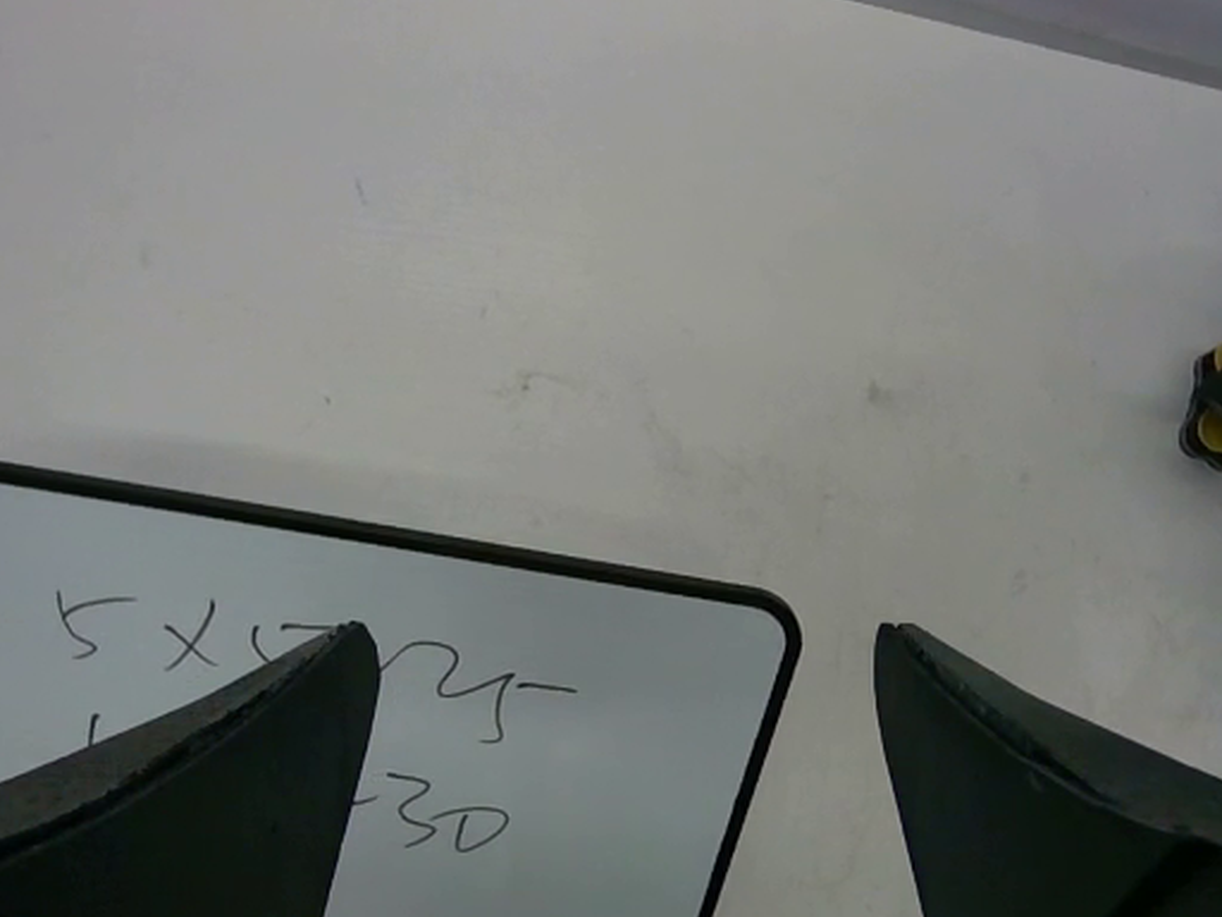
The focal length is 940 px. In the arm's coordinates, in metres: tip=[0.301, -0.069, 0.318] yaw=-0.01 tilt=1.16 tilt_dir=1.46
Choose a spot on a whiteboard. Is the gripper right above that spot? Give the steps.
Whiteboard: pixel (576, 712)
Spot straight below the gripper: (529, 724)
Offset right in the picture ≈ 0.016 m
Offset up in the picture ≈ 0.004 m
Picture right, in the arm's axes = (cos(yaw), sin(yaw)) = (cos(-0.01), sin(-0.01)) = (1.000, -0.010)
Picture up, in the arm's axes = (-sin(yaw), cos(yaw)) = (0.010, 1.000)
Move = offset right × picture right + offset up × picture up = 0.016 × (1.000, -0.010) + 0.004 × (0.010, 1.000) = (0.016, 0.004) m
New position = tip + move = (0.301, -0.069) + (0.016, 0.004) = (0.317, -0.065) m
Length of the move = √(0.016² + 0.004²) = 0.016 m
Lined up (within 0.02 m)? 0.016 < 0.02, so yes
